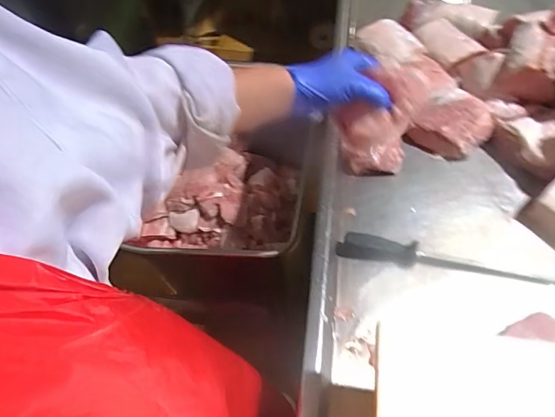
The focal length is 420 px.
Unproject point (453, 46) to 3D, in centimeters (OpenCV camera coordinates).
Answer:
(42.8, -39.3, 103.0)

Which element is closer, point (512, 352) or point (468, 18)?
point (512, 352)

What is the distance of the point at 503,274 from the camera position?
704 mm

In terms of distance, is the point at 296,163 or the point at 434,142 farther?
the point at 296,163

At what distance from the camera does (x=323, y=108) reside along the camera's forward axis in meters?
0.515

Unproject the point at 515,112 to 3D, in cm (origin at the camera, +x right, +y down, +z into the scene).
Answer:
(48.5, -19.5, 86.5)

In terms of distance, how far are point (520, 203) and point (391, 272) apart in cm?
30.1

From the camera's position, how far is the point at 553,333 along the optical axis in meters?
0.609

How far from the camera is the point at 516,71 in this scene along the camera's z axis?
0.845 meters

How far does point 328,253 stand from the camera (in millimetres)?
716

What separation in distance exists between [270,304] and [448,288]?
59.0 centimetres

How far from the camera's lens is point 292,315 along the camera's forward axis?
115.2 cm

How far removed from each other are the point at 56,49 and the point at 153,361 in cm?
22.2

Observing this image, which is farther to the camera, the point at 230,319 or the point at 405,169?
the point at 230,319

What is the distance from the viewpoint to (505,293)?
0.670m

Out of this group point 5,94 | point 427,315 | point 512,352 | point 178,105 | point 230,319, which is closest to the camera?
point 5,94

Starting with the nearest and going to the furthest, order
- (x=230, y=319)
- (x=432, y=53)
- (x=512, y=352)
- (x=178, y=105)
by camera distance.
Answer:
1. (x=178, y=105)
2. (x=512, y=352)
3. (x=432, y=53)
4. (x=230, y=319)

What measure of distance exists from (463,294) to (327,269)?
0.707ft

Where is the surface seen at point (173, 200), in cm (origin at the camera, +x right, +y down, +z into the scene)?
(-34.5, -2.7, 139.7)

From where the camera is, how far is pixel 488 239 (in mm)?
755

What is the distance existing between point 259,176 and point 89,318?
4.188 feet

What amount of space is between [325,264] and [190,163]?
31.4cm

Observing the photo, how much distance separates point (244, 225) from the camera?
139.0cm
